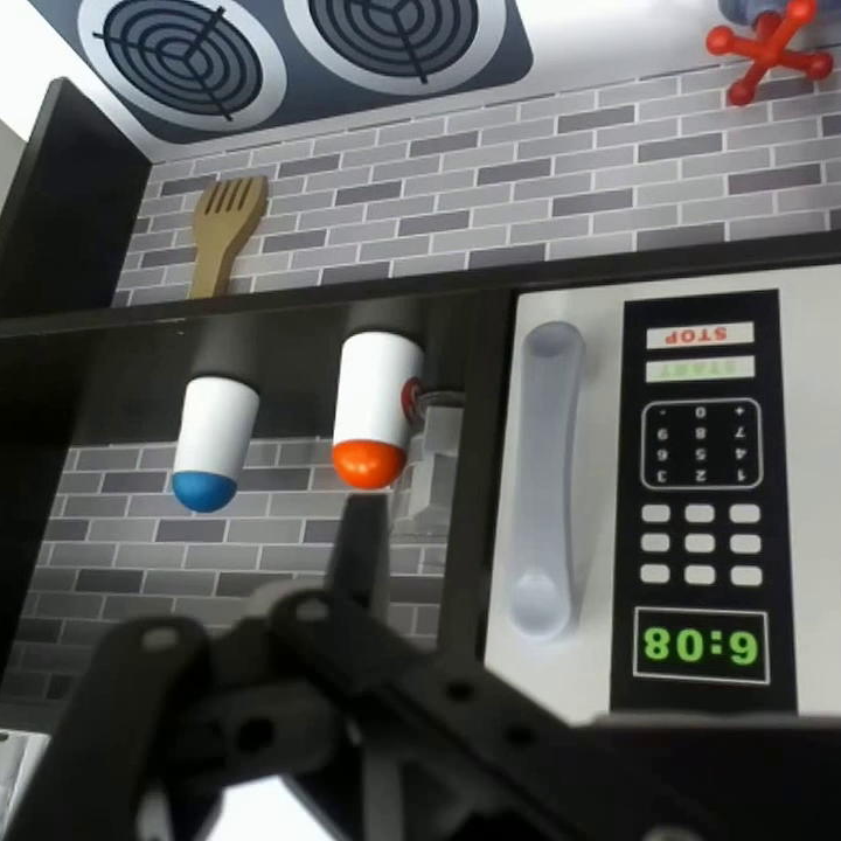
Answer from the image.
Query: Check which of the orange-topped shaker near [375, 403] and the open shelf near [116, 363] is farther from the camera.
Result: The open shelf.
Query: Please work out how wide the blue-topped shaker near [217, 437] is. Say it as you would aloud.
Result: Three centimetres.
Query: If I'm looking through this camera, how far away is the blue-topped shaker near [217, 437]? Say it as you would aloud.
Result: Thirty-eight centimetres.
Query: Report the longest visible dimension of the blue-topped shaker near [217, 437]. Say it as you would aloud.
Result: Six centimetres.
